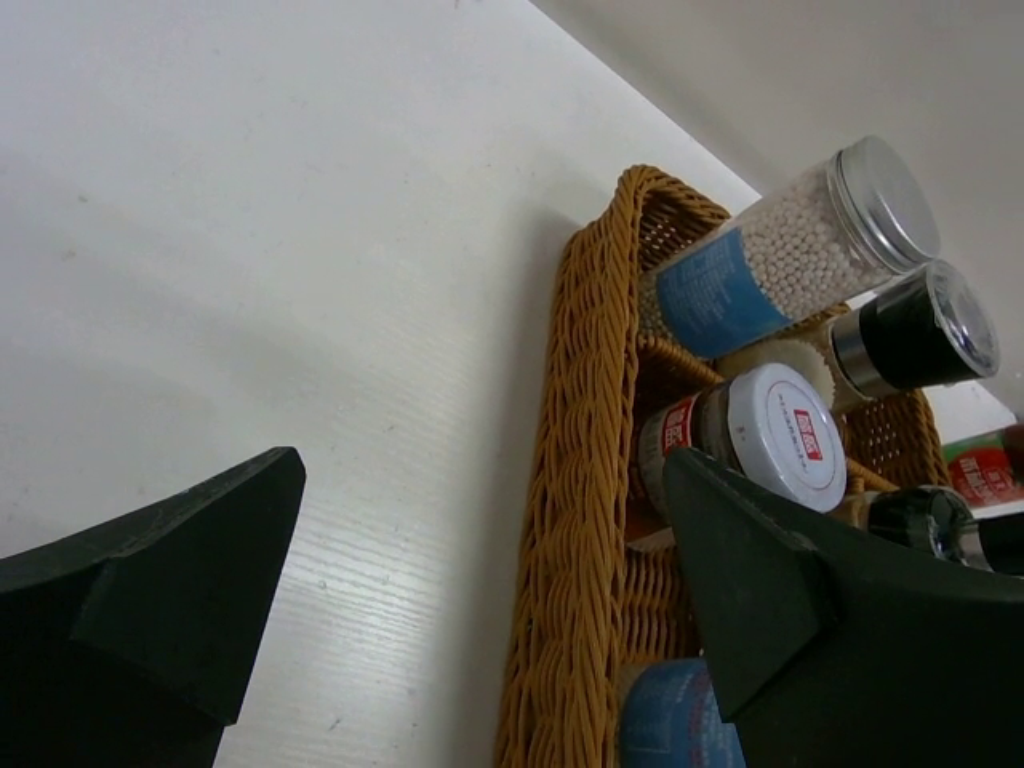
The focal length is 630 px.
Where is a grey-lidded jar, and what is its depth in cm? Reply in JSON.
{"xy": [848, 228], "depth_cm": 24.4}
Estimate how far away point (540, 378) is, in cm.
31.8
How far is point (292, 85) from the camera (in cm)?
29.9
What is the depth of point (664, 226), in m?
0.367
